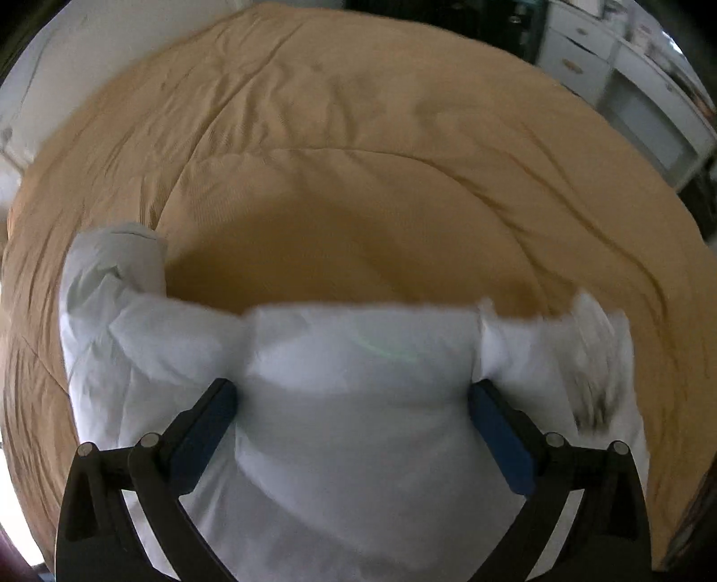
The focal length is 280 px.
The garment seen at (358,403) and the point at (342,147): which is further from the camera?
The point at (342,147) is farther.
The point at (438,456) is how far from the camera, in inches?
Estimated at 3.6 inches.
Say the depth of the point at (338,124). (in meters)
I'd estimate 0.223 meters.
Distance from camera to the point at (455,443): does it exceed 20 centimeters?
No
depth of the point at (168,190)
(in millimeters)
Looks like 222 millimeters.
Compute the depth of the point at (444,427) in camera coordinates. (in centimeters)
About 9.8 centimeters.
